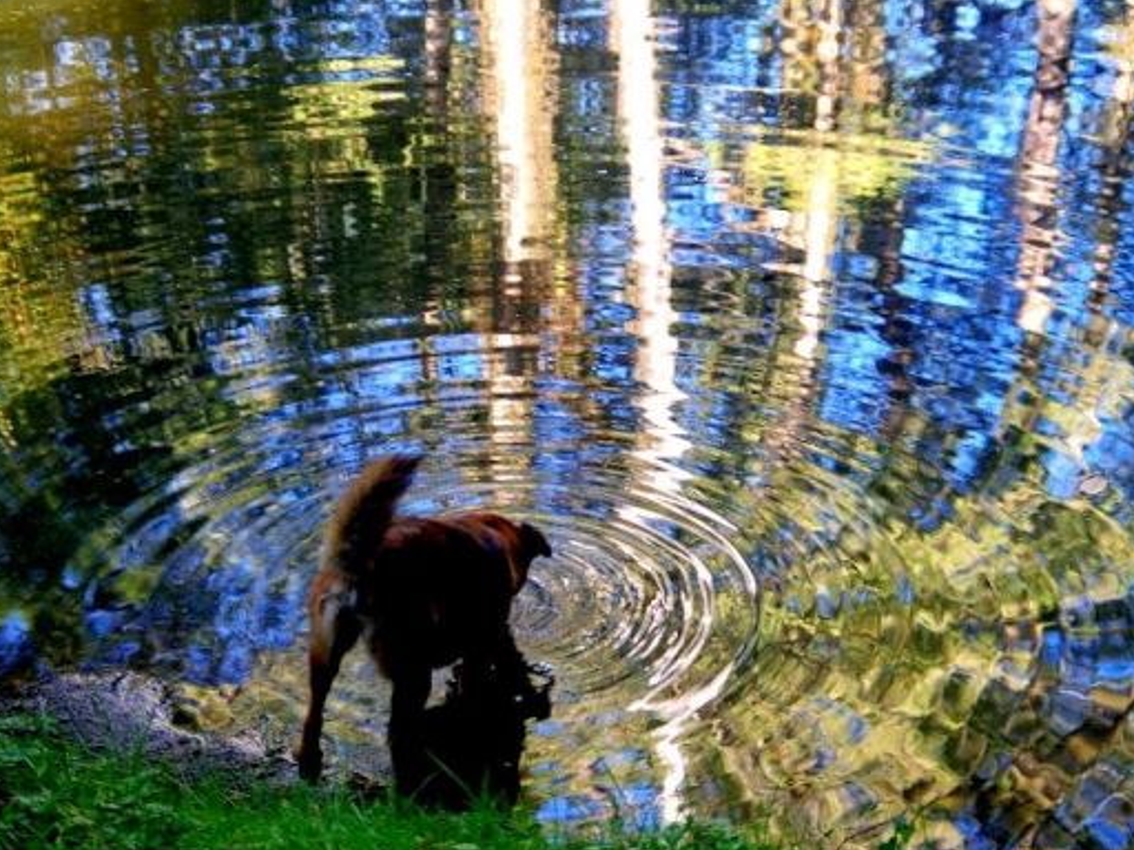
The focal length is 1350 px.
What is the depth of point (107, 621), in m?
6.57
